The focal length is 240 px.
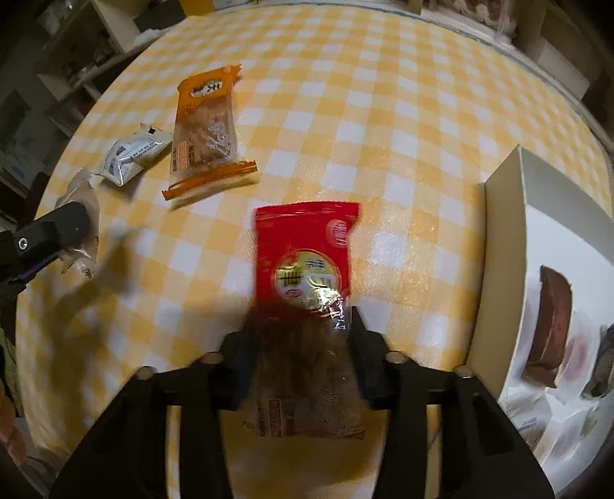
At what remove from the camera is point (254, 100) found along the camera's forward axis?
161mm

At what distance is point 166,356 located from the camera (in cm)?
12.5

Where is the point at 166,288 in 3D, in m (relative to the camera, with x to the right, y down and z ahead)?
(-0.088, 0.024, 0.134)

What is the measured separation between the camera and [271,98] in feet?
0.523

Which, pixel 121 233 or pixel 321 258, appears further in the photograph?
pixel 121 233

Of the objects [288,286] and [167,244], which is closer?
[288,286]

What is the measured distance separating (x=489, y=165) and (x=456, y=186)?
0.152 feet

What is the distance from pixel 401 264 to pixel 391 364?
0.230 feet

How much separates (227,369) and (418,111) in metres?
0.206

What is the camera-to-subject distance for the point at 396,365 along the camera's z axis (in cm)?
6.7

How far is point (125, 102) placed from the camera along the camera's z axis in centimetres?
18.1

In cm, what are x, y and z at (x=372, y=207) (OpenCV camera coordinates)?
(4.2, -2.7, 13.4)

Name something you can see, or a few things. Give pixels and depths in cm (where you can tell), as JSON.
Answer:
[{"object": "brown bar", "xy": [548, 330]}, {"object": "red snack packet", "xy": [305, 261], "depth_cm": 11.9}, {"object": "white box", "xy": [502, 269]}]

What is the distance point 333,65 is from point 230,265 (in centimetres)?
19.5

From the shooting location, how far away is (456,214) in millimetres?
127

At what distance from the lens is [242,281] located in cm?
13.2

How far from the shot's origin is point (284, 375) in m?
0.095

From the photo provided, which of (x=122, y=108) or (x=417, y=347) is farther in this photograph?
(x=122, y=108)
